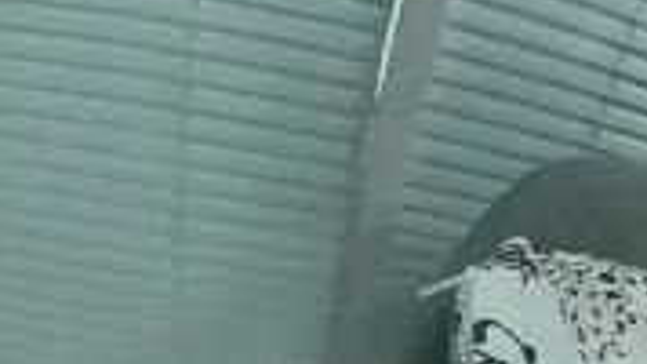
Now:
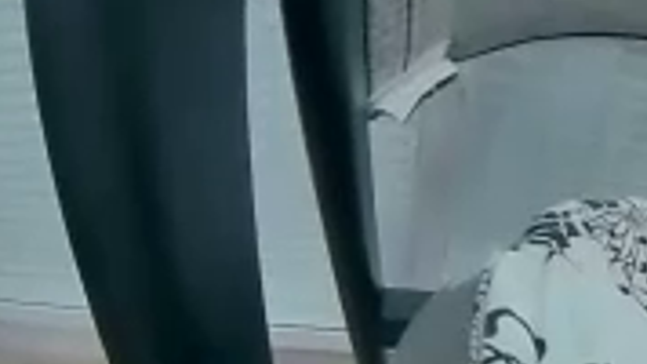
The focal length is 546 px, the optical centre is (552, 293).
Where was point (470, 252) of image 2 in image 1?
out of view
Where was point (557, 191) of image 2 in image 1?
hidden
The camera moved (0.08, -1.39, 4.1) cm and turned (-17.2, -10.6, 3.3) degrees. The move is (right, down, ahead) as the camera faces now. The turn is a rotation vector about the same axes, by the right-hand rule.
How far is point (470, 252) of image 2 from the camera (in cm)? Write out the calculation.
Match in image 1: out of view, so can't triangulate
Depth by eye: about 59.2 cm
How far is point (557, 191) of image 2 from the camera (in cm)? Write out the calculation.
Match in image 1: hidden, so can't triangulate
Depth by eye: about 55.5 cm
